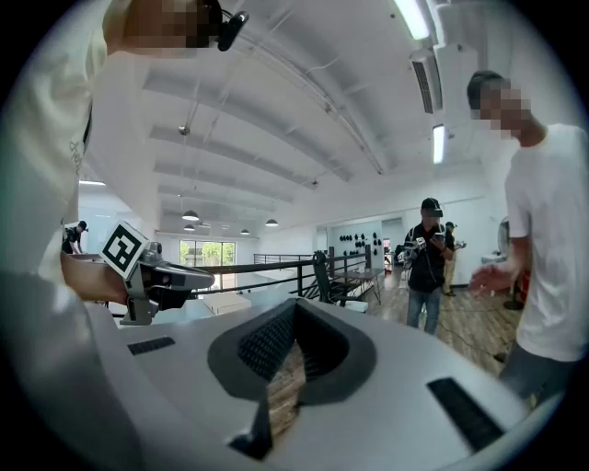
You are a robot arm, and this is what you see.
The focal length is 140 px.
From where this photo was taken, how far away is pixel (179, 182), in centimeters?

That's 390.2 cm.

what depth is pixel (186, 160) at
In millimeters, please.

Approximately 3087 mm.

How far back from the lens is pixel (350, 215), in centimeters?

452.7 cm from the camera.

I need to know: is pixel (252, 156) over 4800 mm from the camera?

no

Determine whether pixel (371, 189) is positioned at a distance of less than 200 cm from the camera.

no

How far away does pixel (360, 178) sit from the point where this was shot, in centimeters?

About 425.0 cm from the camera.

